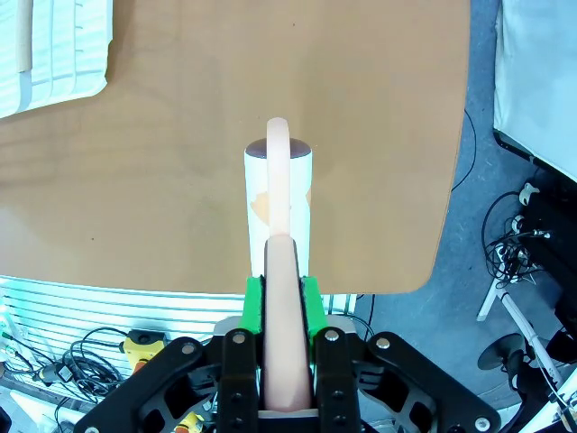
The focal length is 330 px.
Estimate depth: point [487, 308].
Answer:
154.4 cm
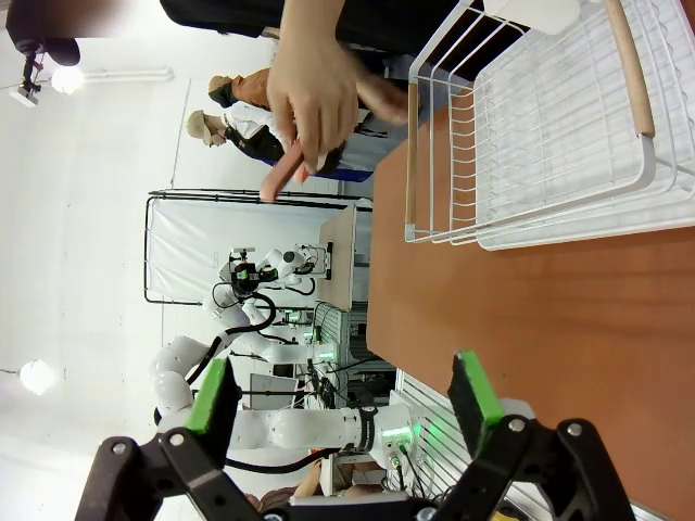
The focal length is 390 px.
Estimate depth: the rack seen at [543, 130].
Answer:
48.1 cm
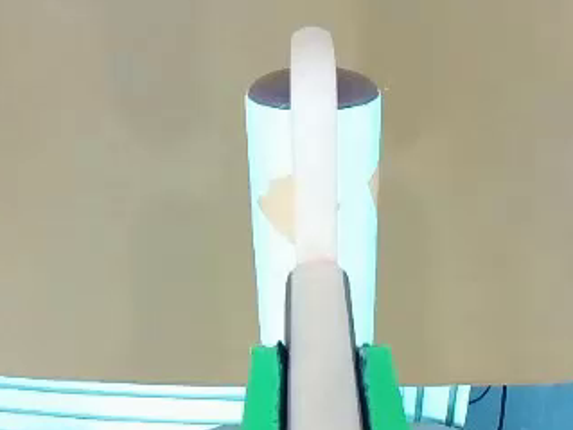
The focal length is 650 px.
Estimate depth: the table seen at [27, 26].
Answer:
34.9 cm
